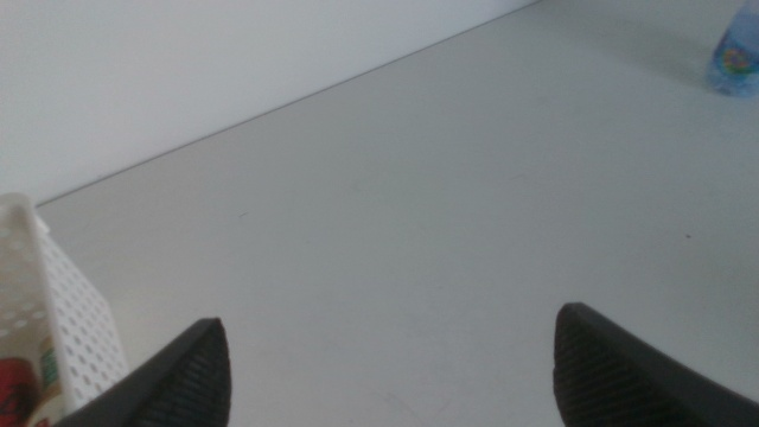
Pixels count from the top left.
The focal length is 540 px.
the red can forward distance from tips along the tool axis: 24.8 cm
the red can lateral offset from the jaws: left by 28.7 cm
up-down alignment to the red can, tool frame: down by 20.0 cm
